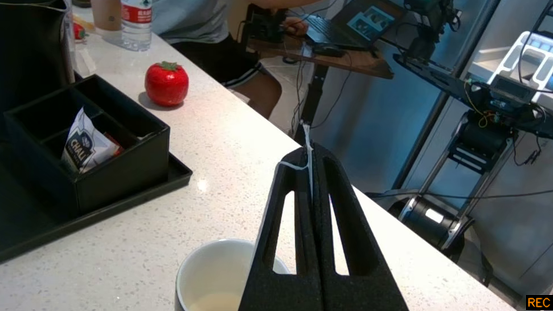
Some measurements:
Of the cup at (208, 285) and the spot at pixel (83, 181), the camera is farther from the spot at pixel (83, 181).
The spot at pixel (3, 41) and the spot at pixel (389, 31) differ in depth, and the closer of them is the spot at pixel (3, 41).
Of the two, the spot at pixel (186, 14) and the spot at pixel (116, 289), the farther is the spot at pixel (186, 14).
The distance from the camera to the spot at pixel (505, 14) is 1191 mm.
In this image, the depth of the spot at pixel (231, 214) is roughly 476 mm.
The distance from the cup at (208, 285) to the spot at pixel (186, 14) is 1084 mm.
